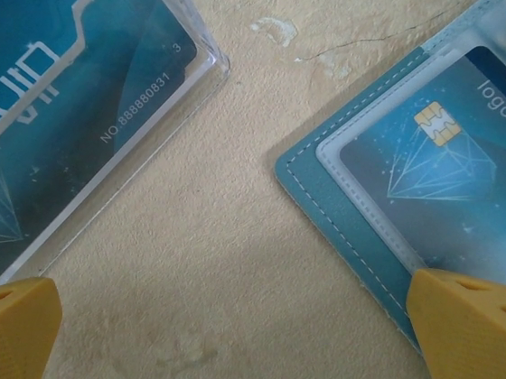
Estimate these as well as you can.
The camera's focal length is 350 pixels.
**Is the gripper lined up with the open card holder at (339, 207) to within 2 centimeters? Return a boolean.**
false

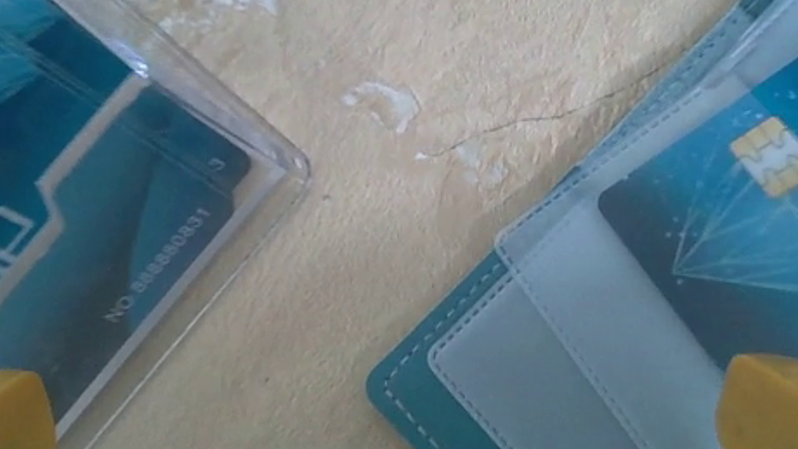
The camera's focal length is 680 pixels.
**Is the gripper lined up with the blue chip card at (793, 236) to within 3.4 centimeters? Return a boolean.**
false

